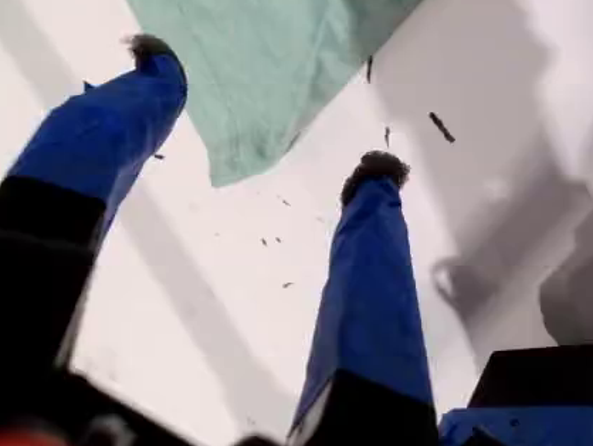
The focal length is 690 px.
Taking point (336,37) as the reference, how far behind it is point (63,2) in depth?
Options: 4 centimetres | 6 centimetres
=> 6 centimetres
How far apart, point to point, are point (63,2) and point (115,46)?
=> 3 centimetres
If I'm looking through this camera, how far away is point (168,298)?
Options: 16 centimetres | 25 centimetres | 11 centimetres | 37 centimetres
=> 37 centimetres
Quick one: depth of point (202,372)?
Options: 25 centimetres | 38 centimetres
=> 38 centimetres
Order point (535,253) and point (115,46) by distance to the camera: which is closest?
Options: point (115,46) | point (535,253)
=> point (535,253)
How far does the camera sit from point (237,198)?
Options: 33 centimetres | 62 centimetres
=> 33 centimetres
Any idea how far point (168,298) is from point (535,253)?
Options: 41 centimetres | 19 centimetres | 86 centimetres
=> 19 centimetres
